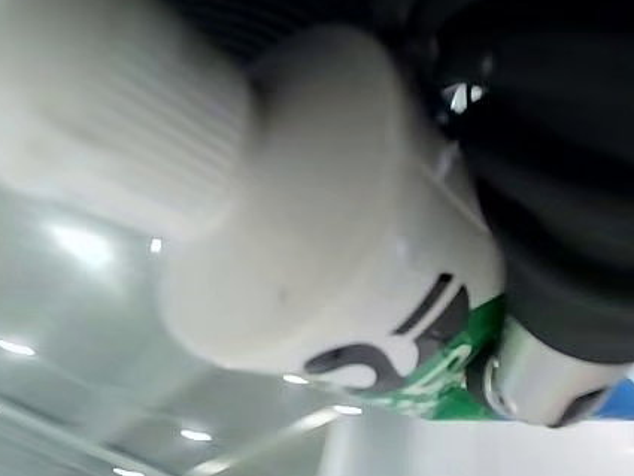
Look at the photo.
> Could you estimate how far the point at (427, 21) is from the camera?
About 0.061 meters
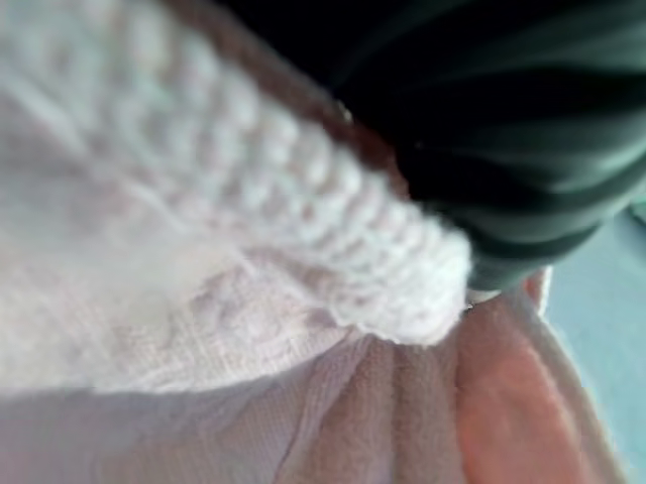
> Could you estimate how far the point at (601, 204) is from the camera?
About 0.076 meters
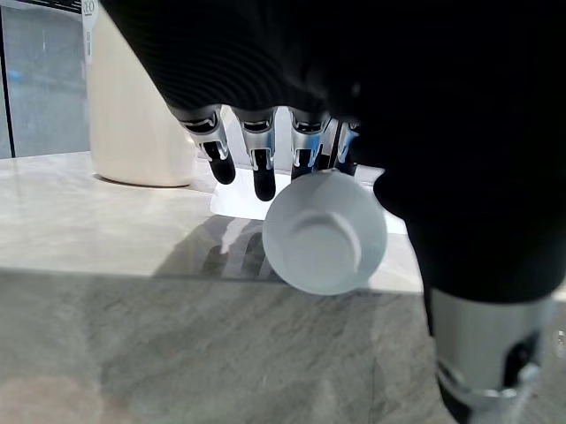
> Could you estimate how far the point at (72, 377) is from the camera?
About 0.156 meters
